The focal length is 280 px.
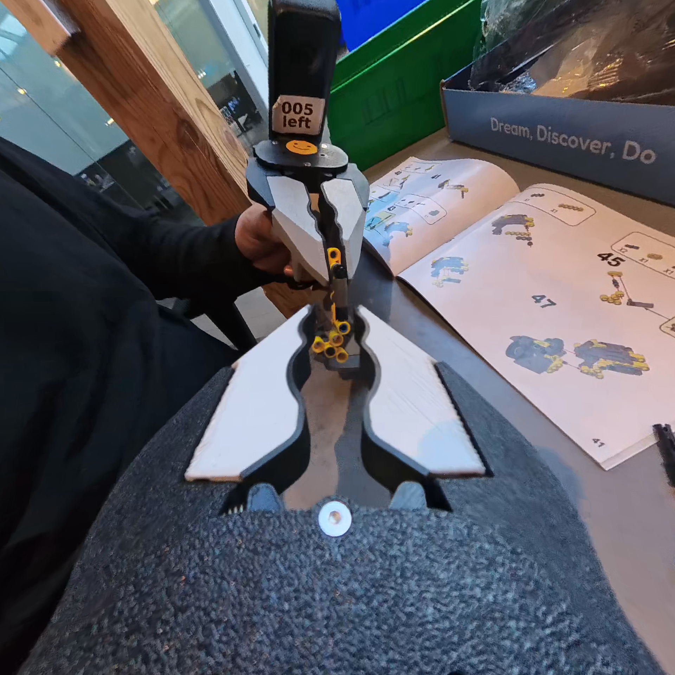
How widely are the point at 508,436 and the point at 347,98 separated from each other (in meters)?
0.425

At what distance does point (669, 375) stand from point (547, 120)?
0.674 feet

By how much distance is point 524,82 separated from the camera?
28.8 cm

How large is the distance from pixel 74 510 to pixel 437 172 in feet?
1.360

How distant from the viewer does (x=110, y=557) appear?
0.050 metres

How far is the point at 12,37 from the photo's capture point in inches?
90.12

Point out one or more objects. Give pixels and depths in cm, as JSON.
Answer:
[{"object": "blue cardboard box", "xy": [547, 135], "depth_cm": 22.6}, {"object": "small yellow-and-grey brick assembly", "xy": [334, 341], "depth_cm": 16.3}, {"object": "green bin", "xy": [383, 87], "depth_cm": 34.5}]

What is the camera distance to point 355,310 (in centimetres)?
13.8

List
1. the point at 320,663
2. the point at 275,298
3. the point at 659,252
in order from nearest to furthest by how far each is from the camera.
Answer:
the point at 320,663
the point at 659,252
the point at 275,298

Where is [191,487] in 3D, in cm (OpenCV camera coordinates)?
(-3.1, 3.2, 6.0)

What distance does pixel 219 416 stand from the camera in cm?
7.6

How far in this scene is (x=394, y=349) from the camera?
0.338ft

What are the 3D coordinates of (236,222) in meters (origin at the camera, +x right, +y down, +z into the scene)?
(-0.106, -0.121, 0.297)

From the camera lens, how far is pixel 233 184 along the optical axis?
0.786m

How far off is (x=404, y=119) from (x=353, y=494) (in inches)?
17.33

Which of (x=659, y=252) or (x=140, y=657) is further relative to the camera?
(x=659, y=252)

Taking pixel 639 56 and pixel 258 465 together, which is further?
pixel 639 56

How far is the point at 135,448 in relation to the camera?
0.216 meters
